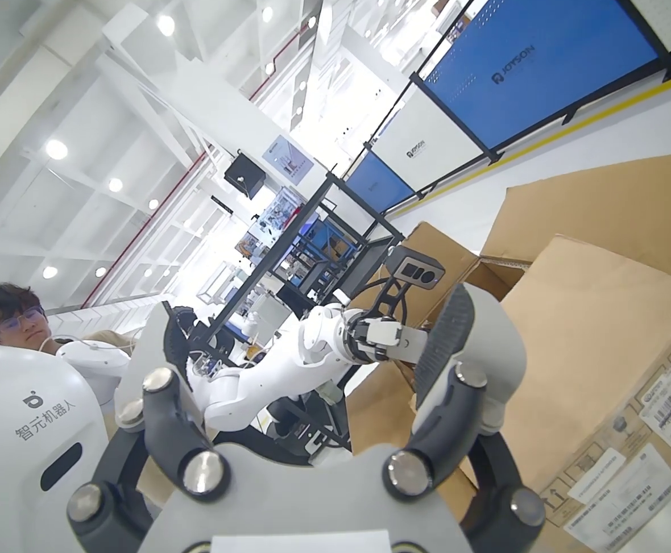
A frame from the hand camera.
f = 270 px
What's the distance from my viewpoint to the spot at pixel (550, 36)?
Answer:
The spot at pixel (550, 36) sits about 62.8 inches away.
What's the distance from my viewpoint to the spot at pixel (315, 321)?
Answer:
The spot at pixel (315, 321) sits about 16.8 inches away.
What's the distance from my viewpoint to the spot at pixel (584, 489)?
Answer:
The spot at pixel (584, 489) sits about 8.2 inches away.
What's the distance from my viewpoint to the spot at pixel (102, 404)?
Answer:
The spot at pixel (102, 404) sits about 17.6 inches away.
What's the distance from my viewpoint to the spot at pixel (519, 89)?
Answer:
The spot at pixel (519, 89) sits about 77.9 inches away.
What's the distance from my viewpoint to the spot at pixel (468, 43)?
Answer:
The spot at pixel (468, 43) sits about 76.0 inches away.
